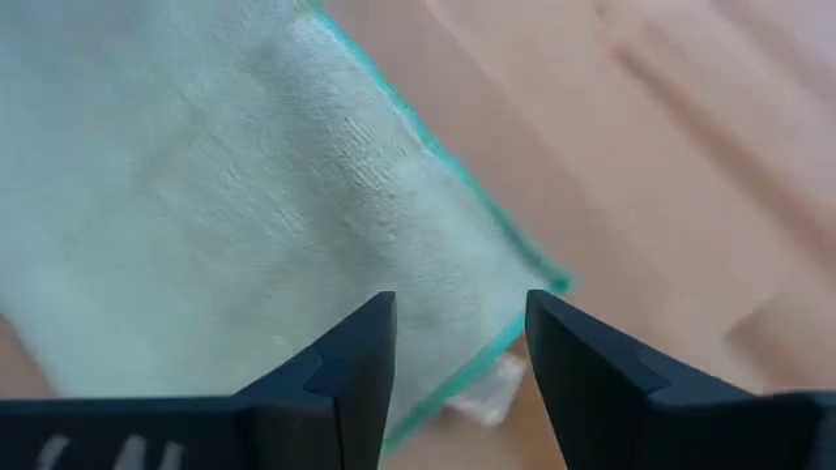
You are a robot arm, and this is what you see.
Seen from the wrist camera, the towel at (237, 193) sits off the gripper axis vertically, at 7 mm up.
To reach the towel, the hand has to go left.
The remaining forward travel before the fingers are even with the towel is 89 mm.
